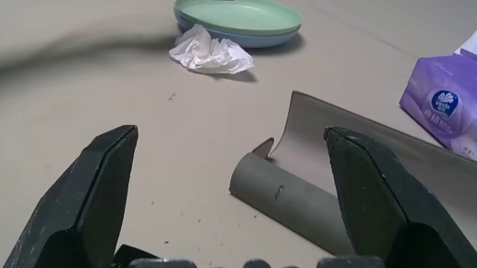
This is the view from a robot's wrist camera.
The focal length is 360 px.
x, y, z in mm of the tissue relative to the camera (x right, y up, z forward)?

14, 58, 413

